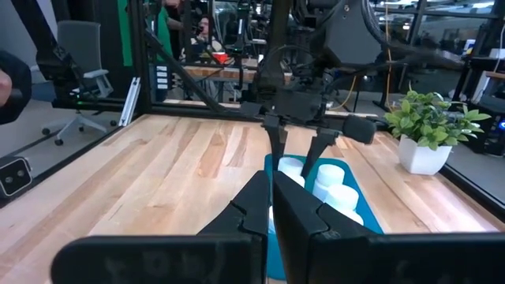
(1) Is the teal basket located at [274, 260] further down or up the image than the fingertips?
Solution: Down.
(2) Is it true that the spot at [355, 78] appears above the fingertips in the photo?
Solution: Yes.
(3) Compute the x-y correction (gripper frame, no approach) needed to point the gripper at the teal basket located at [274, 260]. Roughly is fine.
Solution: 0.01 m to the right, 0.17 m down.
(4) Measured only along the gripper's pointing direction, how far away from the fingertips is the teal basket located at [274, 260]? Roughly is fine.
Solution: 0.13 m.
